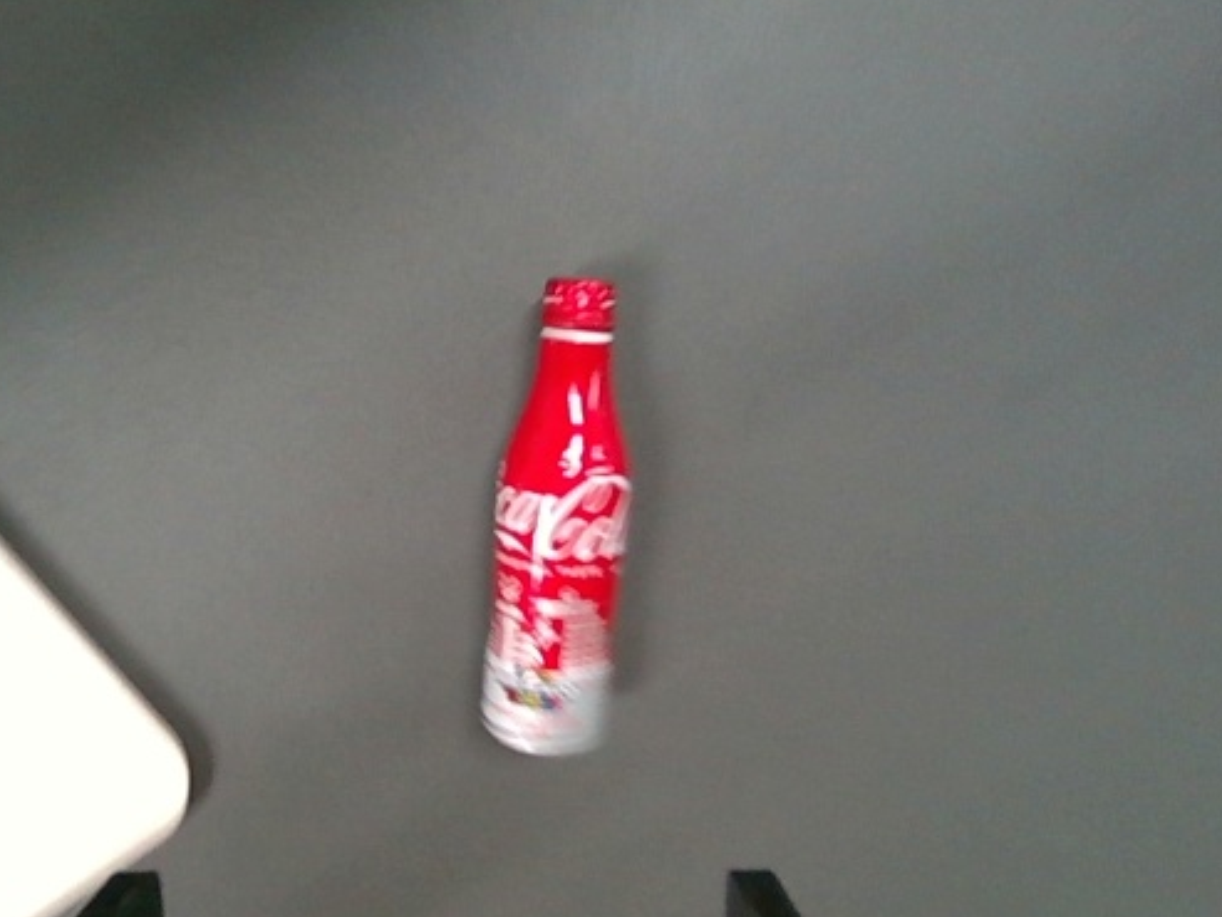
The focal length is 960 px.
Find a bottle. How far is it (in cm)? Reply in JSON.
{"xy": [563, 491], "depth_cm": 34.9}
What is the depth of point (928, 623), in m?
0.418
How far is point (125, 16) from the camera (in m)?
0.338
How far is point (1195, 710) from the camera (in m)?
0.436
